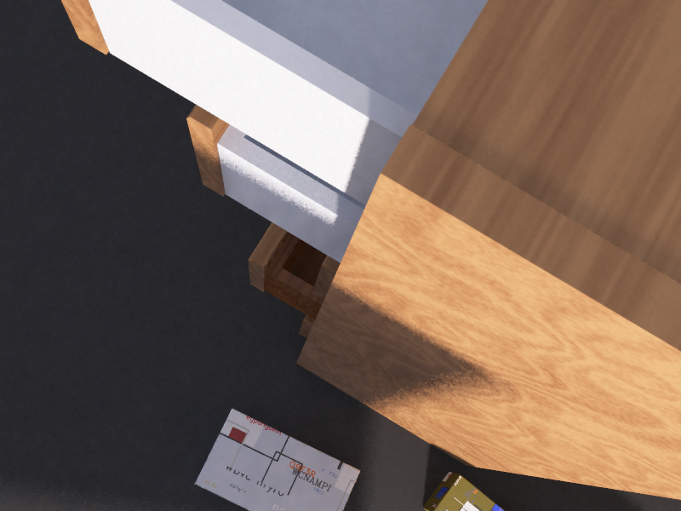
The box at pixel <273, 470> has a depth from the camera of 712 millimeters.
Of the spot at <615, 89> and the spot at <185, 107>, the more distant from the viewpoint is the spot at <185, 107>.
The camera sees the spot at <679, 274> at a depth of 217 millimeters.
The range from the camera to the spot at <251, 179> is 392 millimeters.
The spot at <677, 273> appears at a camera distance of 217 millimeters.
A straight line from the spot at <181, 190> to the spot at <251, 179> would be 439 millimeters long.
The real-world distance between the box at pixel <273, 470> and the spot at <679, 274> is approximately 541 millimeters.
